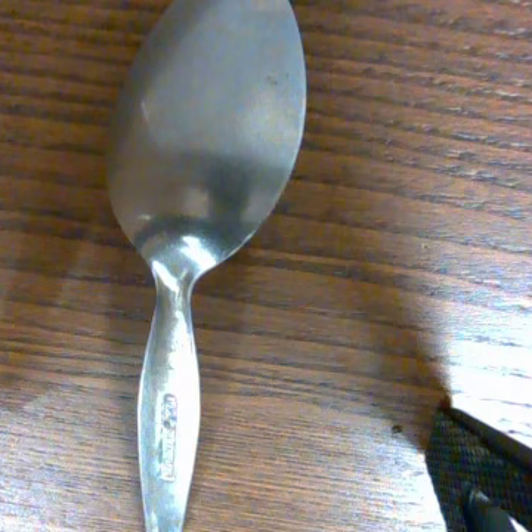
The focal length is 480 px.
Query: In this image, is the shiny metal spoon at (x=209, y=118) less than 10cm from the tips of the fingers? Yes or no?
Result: Yes.
